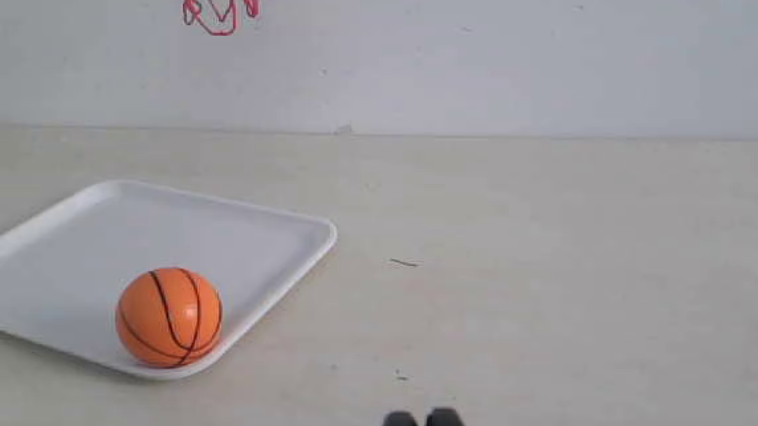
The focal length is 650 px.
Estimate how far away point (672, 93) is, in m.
0.61
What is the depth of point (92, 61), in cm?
70.8
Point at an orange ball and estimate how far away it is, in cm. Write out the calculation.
Position in the image: (167, 318)
Edge pixels: (168, 269), (168, 368)
Size in pixels = 368 − 269 = 99 px
Real size ≈ 5.8 cm
Distance = focal length × real size / size in pixels = 650 × 5.8 / 99 = 38.1 cm
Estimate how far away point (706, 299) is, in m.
0.44
